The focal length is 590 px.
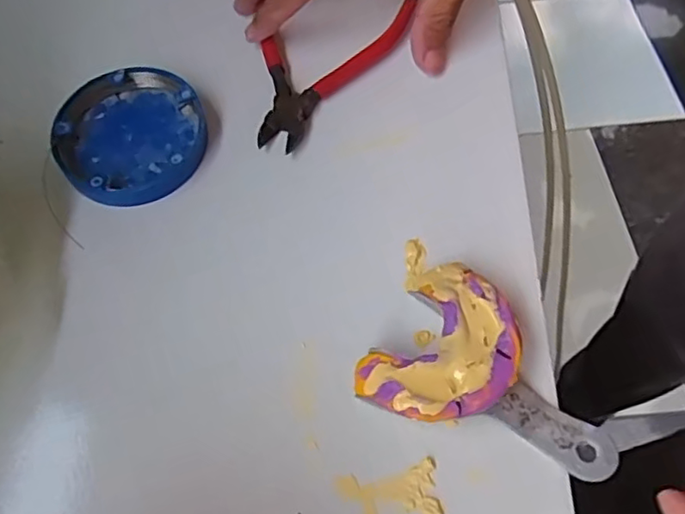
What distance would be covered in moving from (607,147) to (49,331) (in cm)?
127.0

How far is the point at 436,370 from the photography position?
0.235 m

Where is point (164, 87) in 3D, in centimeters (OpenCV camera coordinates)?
(-9.6, -9.2, 31.0)

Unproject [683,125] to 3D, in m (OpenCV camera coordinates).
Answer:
(0.691, -0.270, 1.306)

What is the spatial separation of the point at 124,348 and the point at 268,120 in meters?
0.140

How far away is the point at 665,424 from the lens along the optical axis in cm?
103.3

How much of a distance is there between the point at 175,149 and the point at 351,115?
3.68 inches

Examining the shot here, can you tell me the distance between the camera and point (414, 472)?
0.780 feet

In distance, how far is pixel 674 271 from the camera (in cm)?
70.0

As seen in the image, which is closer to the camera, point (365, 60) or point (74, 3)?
point (365, 60)

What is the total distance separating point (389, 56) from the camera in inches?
12.83

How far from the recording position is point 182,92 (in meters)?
0.301

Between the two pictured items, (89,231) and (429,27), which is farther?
(429,27)

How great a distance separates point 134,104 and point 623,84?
1.540m

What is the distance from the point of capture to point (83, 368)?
0.288 metres

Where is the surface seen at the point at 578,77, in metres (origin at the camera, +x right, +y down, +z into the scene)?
(0.581, -0.449, 1.559)

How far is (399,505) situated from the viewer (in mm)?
231

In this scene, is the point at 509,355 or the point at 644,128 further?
the point at 644,128

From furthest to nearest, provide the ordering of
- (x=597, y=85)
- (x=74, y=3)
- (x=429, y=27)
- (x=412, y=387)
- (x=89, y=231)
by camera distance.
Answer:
(x=597, y=85) → (x=74, y=3) → (x=429, y=27) → (x=89, y=231) → (x=412, y=387)

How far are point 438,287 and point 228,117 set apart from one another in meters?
0.143

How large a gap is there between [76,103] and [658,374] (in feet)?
2.700

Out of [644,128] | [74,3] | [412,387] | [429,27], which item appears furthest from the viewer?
[644,128]

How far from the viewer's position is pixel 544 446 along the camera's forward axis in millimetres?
243
